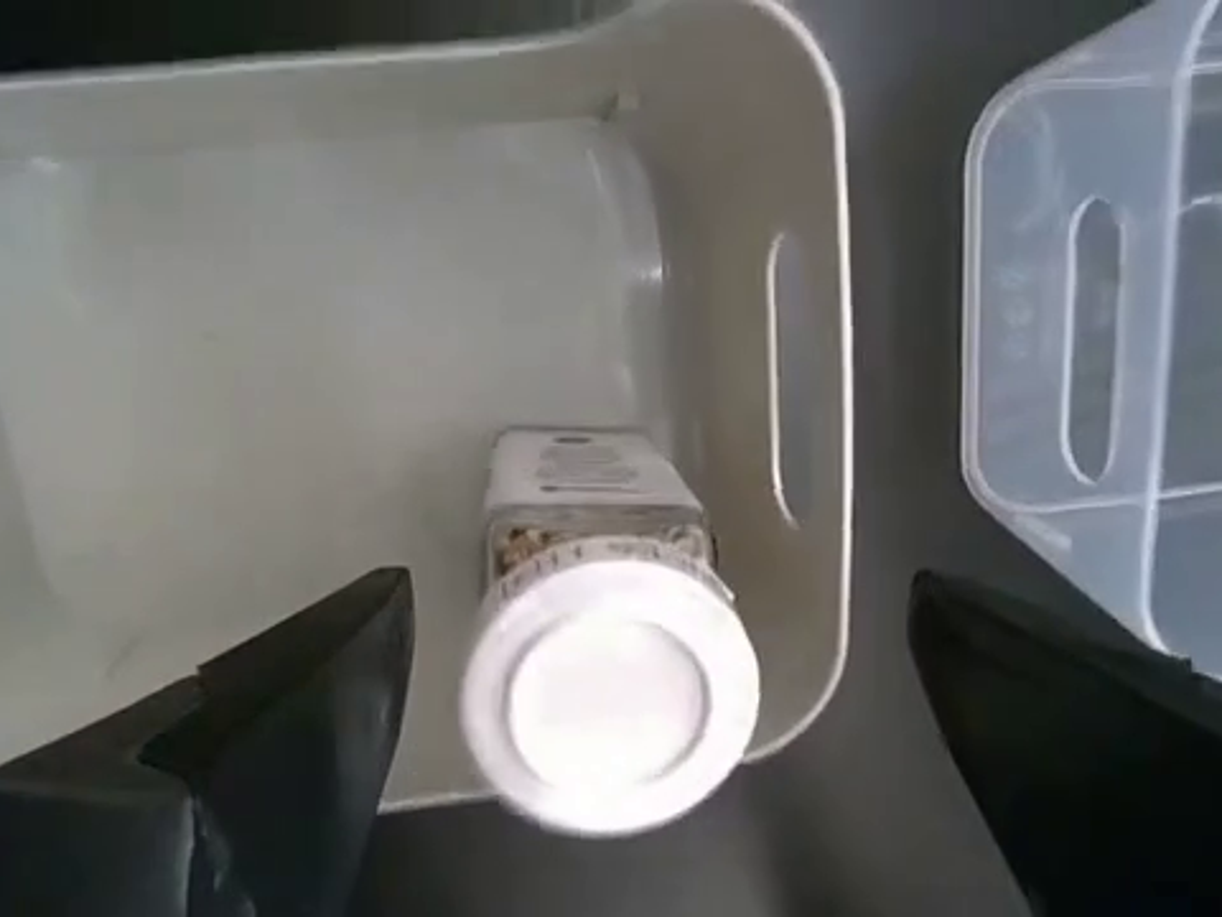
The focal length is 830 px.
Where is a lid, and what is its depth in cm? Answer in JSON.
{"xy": [612, 689], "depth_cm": 11.5}
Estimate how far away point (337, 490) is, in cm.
21.5
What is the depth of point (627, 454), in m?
0.18
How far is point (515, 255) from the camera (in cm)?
20.5
